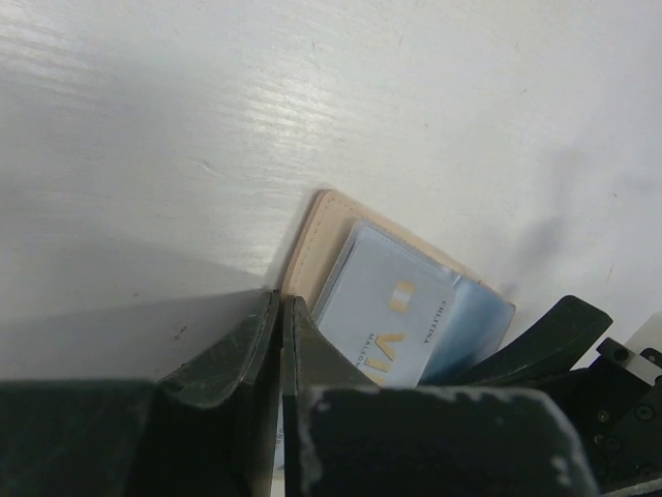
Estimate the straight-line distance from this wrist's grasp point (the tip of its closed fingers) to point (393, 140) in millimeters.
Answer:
75

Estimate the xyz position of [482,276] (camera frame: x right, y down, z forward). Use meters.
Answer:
(0.078, 0.015, 0.239)

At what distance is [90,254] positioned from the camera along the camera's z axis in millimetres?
110

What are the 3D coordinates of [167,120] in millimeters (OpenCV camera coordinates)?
(-43, -34, 116)

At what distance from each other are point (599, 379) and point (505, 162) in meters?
0.112

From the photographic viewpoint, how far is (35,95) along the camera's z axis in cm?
9.5

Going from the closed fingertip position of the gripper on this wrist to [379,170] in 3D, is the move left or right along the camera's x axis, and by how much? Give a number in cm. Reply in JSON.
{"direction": "right", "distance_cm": 3.3}

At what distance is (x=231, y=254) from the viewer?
0.452ft

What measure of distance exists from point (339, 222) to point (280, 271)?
0.092 feet

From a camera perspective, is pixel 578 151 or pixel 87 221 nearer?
pixel 87 221

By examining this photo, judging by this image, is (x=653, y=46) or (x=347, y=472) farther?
(x=653, y=46)

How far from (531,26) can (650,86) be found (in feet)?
0.551

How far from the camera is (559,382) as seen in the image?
210mm

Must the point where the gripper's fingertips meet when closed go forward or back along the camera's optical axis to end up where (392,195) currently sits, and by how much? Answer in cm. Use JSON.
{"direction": "forward", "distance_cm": 3.1}

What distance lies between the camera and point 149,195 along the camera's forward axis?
11.7 centimetres

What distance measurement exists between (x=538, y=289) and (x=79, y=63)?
0.271 metres

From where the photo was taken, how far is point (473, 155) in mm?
208

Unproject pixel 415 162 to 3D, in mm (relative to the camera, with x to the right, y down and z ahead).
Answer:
(34, -35, 184)

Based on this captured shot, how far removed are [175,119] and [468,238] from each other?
0.501 ft

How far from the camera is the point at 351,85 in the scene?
15.3 centimetres

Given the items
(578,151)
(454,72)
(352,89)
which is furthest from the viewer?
(578,151)

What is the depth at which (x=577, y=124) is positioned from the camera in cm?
26.6

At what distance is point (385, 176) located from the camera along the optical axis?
0.174 metres

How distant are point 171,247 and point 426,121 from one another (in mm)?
113

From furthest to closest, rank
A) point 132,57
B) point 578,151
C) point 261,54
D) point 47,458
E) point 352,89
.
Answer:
point 578,151
point 352,89
point 261,54
point 132,57
point 47,458

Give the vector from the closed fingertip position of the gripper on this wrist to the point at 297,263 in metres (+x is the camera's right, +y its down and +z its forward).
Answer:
(0.004, -0.013, 0.005)
